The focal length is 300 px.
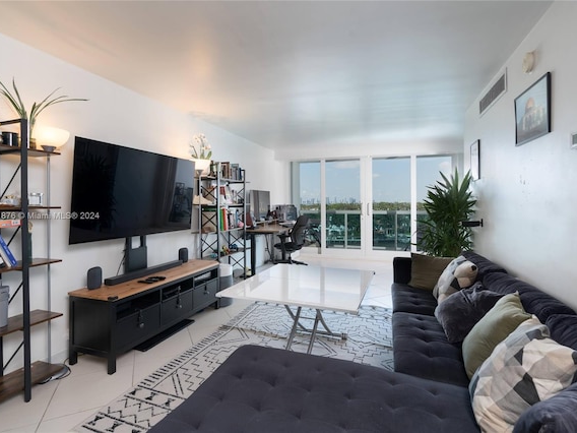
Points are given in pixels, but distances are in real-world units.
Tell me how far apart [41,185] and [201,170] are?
1.77 meters

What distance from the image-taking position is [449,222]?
11.0 ft

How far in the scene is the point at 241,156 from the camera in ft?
17.7

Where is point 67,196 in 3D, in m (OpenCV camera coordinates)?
(-1.87, -0.17, 2.58)

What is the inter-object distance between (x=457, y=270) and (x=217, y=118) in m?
3.45

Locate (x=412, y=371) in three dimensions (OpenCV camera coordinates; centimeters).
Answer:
(64, 80, 154)

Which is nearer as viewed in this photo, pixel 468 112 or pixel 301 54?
pixel 301 54

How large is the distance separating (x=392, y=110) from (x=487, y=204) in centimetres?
169

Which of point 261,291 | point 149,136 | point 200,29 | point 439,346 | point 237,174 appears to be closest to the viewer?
point 439,346

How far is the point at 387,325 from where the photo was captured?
3.06 meters

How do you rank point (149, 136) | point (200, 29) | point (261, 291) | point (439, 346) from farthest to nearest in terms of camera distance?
point (149, 136) → point (261, 291) → point (200, 29) → point (439, 346)

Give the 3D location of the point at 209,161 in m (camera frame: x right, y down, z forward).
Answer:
(-1.03, -0.72, 3.94)

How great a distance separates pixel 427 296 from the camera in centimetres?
263

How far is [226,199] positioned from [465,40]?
322 cm

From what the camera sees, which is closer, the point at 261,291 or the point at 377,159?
the point at 261,291

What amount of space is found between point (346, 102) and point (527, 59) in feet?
5.98

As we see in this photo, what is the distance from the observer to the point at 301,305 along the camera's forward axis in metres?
2.12

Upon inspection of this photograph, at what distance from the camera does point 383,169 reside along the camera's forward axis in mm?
6300

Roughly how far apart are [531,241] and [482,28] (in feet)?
5.00

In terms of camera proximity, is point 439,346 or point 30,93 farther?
point 30,93

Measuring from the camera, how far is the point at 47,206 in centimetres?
213

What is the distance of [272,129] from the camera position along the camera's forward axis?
492 centimetres

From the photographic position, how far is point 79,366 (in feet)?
7.82
